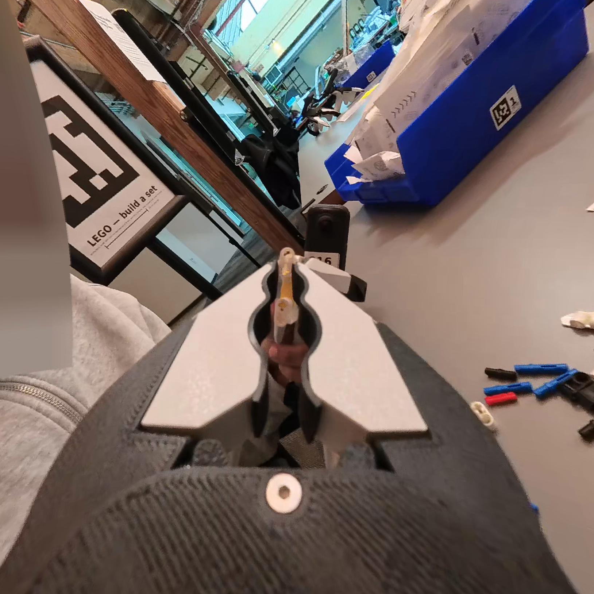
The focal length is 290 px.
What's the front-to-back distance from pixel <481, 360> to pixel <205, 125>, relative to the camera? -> 36.4 cm.
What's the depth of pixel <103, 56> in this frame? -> 137.2 cm.
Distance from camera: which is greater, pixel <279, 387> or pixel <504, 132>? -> Pixel <504, 132>.
